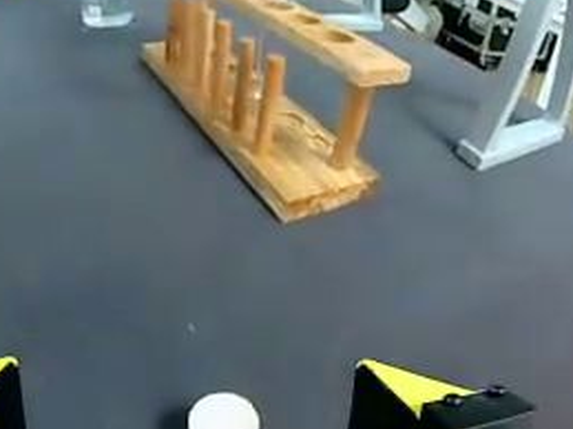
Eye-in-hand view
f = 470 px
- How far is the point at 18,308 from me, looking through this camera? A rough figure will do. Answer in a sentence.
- The scene depth at the point at 18,308 is 17cm.
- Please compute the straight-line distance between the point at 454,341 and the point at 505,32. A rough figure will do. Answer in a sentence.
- The segment joining the point at 454,341 and the point at 505,32 has a length of 349cm.
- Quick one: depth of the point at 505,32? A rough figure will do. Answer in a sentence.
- From where the picture was taken, the point at 505,32 is about 300cm away.
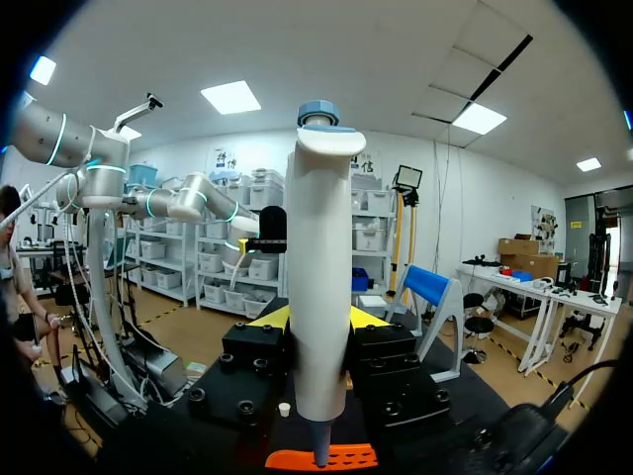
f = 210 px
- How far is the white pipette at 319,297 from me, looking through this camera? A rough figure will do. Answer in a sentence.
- The scene depth at the white pipette at 319,297 is 9cm.
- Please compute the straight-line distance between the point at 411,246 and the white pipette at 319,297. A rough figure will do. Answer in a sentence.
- The segment joining the point at 411,246 and the white pipette at 319,297 has a length of 240cm.
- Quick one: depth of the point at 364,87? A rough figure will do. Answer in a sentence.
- From where the picture was taken, the point at 364,87 is about 179cm away.
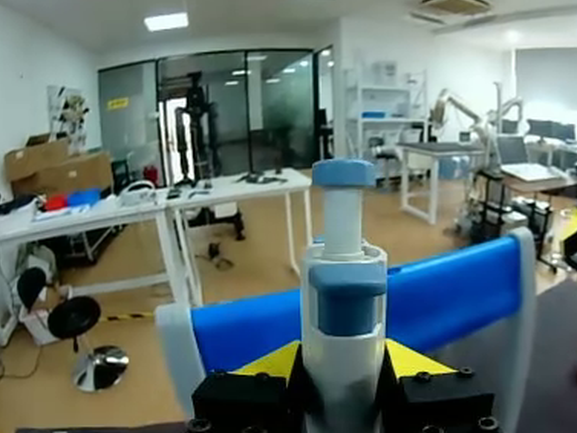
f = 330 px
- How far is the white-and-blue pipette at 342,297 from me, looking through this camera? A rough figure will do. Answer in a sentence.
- The scene depth at the white-and-blue pipette at 342,297 is 9cm.
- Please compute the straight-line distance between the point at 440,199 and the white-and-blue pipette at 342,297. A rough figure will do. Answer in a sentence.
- The segment joining the point at 440,199 and the white-and-blue pipette at 342,297 has a length of 403cm.
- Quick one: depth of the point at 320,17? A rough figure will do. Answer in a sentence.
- From where the picture was taken, the point at 320,17 is about 429cm away.
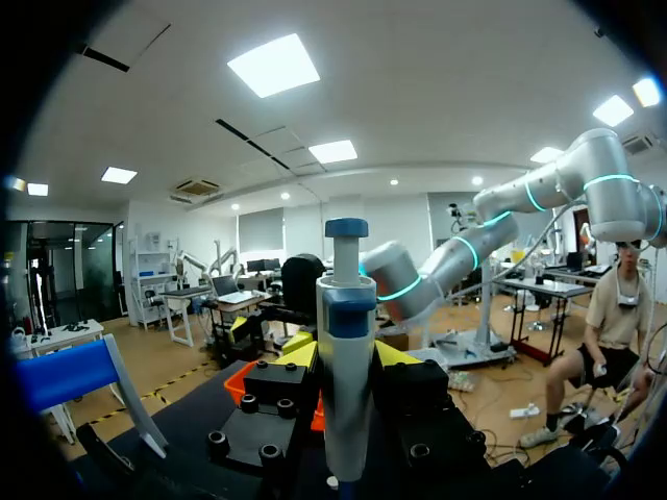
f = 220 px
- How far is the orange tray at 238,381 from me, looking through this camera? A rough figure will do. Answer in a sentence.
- The scene depth at the orange tray at 238,381 is 45cm.
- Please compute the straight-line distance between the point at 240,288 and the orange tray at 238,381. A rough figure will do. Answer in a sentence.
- The segment joining the point at 240,288 and the orange tray at 238,381 has a length of 519cm.
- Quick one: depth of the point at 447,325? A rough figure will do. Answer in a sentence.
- From where the picture was taken, the point at 447,325 is about 296cm away.
